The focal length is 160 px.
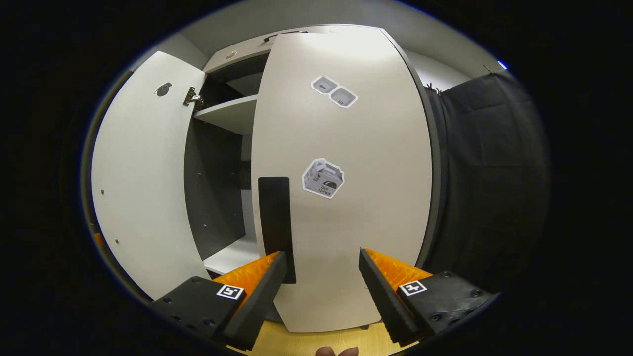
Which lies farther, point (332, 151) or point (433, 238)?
point (433, 238)

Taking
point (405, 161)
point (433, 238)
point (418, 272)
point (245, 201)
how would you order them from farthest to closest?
1. point (433, 238)
2. point (245, 201)
3. point (405, 161)
4. point (418, 272)

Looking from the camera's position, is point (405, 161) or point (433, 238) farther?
point (433, 238)

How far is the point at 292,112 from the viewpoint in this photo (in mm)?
209

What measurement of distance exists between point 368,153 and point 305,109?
4.51 inches

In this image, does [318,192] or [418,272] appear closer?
[418,272]

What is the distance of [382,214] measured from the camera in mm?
209

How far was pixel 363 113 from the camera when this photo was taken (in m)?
0.20

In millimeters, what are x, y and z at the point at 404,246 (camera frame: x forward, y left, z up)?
(208, -139, -119)

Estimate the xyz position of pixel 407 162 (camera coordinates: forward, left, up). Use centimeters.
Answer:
(20.2, -12.9, 3.1)

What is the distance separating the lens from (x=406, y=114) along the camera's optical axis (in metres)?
0.20

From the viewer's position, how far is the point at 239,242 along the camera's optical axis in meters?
0.49

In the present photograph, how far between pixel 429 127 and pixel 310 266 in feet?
1.03

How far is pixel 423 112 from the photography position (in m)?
0.19

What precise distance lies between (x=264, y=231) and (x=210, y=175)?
298mm

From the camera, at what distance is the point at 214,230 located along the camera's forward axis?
14.85 inches

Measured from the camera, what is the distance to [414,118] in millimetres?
197

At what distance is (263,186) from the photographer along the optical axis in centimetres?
20.8

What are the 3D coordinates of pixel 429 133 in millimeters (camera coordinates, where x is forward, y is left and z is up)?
(195, -177, 86)

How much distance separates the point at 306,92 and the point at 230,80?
344 mm

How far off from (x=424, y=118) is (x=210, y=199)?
53.6cm

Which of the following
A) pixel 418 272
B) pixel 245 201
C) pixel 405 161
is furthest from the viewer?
pixel 245 201

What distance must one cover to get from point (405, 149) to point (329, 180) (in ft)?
0.41
